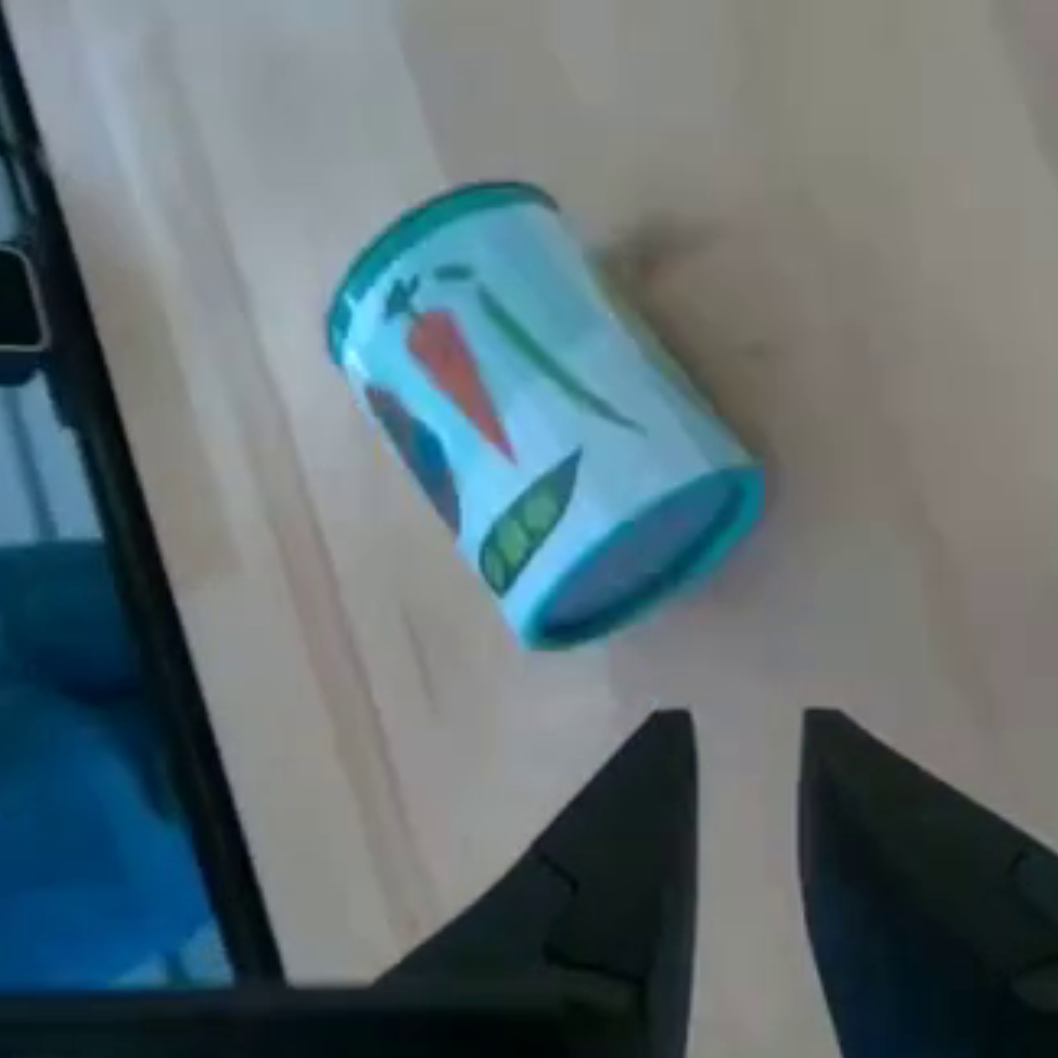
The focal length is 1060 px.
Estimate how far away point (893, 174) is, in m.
0.220
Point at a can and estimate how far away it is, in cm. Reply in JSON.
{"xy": [577, 460], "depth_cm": 20.4}
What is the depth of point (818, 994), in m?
0.253
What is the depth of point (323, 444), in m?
0.337
